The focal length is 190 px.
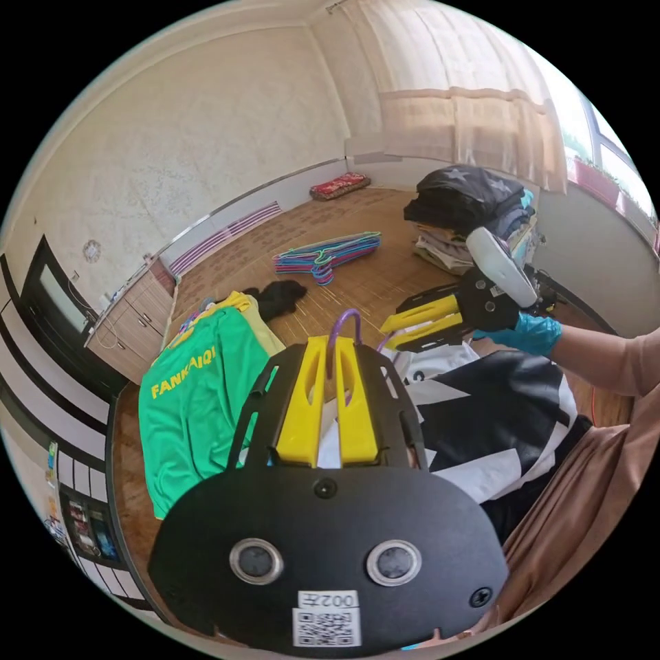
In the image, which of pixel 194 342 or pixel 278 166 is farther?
pixel 278 166

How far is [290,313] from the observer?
778 mm

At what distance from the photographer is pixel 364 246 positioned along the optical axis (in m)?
0.873

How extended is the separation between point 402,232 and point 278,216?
5.675 ft

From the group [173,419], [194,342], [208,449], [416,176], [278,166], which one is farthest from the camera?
[278,166]

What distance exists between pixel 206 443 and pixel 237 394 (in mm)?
163

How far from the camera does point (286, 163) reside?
71.33 inches

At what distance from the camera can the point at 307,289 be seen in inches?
33.88

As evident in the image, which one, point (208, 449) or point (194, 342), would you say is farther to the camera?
point (194, 342)

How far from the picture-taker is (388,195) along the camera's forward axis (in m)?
1.581

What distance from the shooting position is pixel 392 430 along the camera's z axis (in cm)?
6.7

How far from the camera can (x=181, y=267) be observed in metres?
1.852

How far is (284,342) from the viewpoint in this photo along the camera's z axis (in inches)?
26.84

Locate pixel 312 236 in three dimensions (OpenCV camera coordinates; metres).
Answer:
(-0.143, -0.713, 1.303)

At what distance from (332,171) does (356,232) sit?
6.143 feet

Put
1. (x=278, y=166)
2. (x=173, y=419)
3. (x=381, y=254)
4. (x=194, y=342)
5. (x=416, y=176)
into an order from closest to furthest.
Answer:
(x=173, y=419)
(x=194, y=342)
(x=381, y=254)
(x=416, y=176)
(x=278, y=166)

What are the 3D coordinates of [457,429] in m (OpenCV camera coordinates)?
(0.229, 0.173, 0.286)

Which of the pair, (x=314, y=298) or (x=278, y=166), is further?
(x=278, y=166)

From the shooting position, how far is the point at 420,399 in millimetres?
357

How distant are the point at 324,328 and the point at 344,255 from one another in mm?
416

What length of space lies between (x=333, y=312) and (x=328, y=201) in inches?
76.16

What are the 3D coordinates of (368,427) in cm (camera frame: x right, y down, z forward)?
(1.4, 3.6, 6.9)

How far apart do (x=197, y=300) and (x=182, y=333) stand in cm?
54.7
